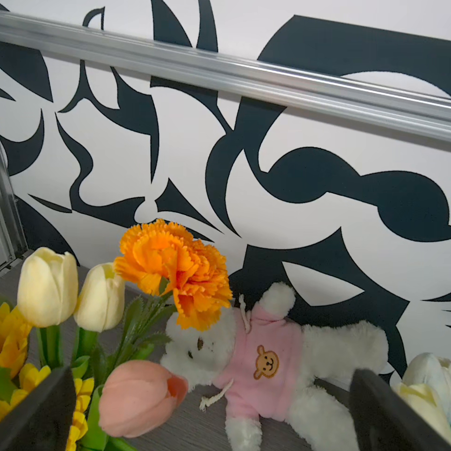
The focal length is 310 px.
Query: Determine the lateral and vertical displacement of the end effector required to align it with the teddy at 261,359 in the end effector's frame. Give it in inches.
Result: right by 1.7 in and down by 10.8 in
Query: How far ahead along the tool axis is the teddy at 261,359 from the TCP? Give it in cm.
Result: approx. 23.0 cm
